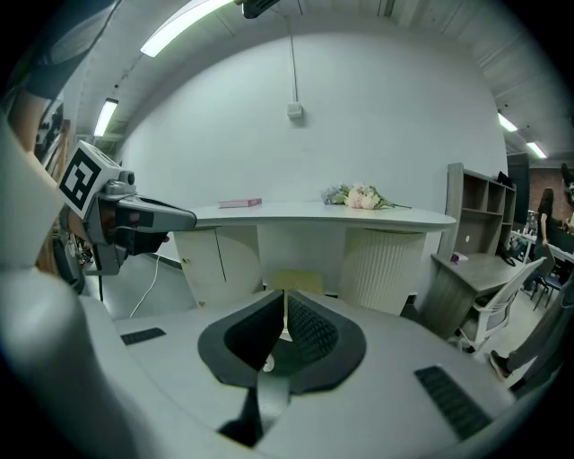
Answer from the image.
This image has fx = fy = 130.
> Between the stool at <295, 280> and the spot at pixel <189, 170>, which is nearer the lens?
The stool at <295, 280> sits closer.
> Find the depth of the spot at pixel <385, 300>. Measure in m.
Looks like 0.346 m.
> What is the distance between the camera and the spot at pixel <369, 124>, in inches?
Estimated at 23.3 in.
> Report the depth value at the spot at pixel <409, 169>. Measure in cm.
Maybe 59.5 cm.
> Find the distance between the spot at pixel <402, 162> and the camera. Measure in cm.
That's 59.9 cm.
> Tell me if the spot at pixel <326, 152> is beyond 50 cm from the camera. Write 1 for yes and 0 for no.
1
